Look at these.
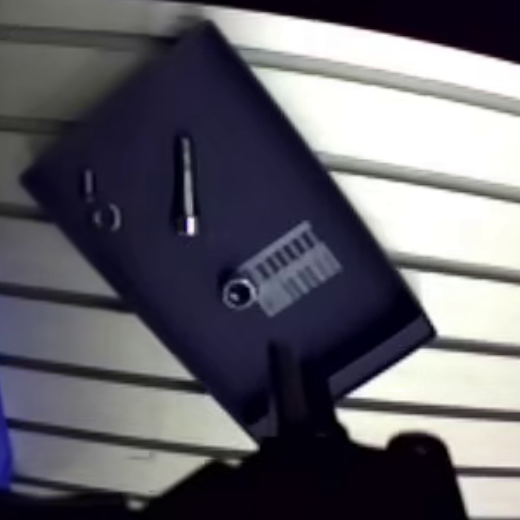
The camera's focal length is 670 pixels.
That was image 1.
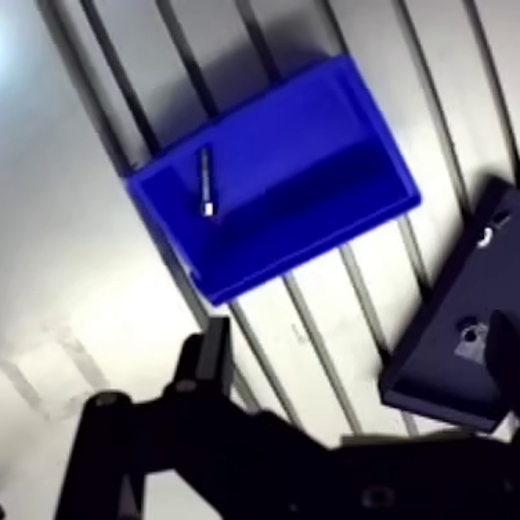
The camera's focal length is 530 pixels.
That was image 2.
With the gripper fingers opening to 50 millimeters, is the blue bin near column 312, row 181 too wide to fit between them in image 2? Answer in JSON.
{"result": true}
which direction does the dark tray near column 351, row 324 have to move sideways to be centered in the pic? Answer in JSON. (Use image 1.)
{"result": "left"}
